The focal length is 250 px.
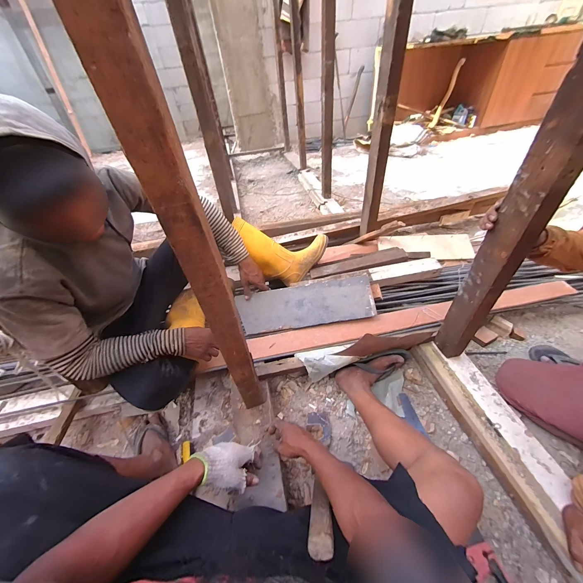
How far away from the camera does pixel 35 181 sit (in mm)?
430

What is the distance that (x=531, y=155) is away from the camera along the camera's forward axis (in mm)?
462

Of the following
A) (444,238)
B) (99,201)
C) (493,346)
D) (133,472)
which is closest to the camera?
(99,201)

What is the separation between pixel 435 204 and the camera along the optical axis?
1.279 metres

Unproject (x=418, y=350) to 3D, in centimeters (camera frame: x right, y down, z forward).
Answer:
(43.0, 19.8, 85.7)

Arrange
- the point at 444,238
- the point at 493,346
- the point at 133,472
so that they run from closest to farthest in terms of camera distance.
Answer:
1. the point at 133,472
2. the point at 493,346
3. the point at 444,238

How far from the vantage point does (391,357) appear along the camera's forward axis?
2.697 feet

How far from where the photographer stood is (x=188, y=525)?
416 millimetres

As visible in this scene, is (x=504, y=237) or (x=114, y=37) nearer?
(x=114, y=37)

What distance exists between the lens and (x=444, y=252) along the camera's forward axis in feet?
3.630

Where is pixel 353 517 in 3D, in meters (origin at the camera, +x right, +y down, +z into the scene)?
(0.099, 0.362, 0.407)

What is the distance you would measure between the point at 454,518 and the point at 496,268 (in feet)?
1.637

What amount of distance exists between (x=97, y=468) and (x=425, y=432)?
796 mm

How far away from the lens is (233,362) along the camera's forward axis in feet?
1.857

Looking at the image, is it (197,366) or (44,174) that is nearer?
(44,174)

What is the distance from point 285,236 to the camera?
1.260 m

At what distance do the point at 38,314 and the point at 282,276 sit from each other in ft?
2.261

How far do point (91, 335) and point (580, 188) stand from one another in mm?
2595

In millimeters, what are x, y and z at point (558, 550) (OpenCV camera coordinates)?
(543, 527, 516)

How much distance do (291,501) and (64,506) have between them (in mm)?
467

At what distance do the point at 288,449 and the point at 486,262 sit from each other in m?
0.635

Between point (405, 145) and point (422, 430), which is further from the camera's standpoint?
point (405, 145)

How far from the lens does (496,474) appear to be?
63.3cm
